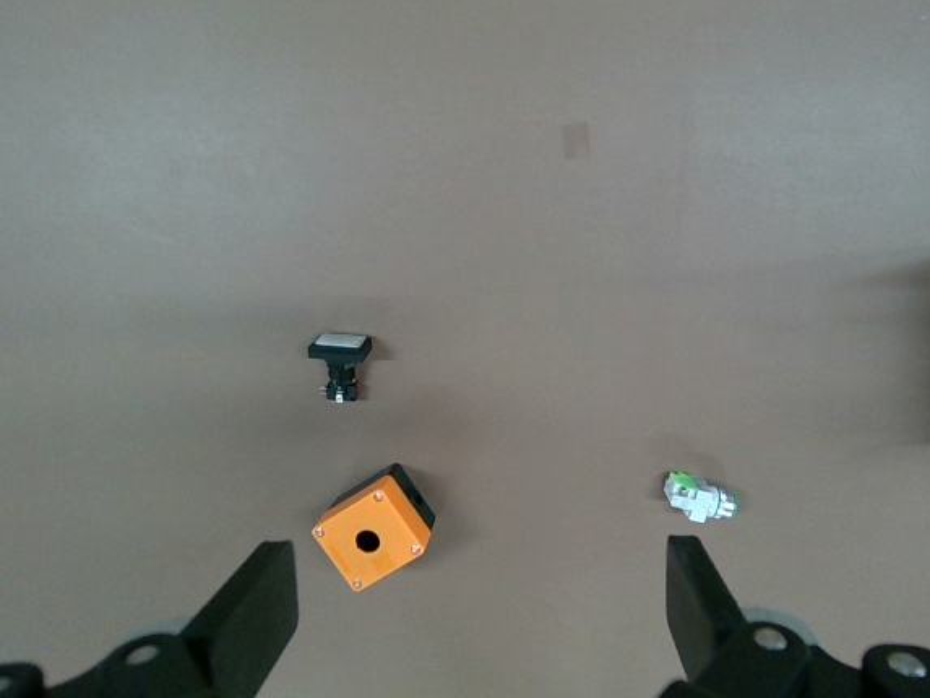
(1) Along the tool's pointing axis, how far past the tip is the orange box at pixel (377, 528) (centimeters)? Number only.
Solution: 37.4
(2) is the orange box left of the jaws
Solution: yes
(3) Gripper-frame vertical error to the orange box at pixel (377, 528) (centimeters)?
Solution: 15.8 down
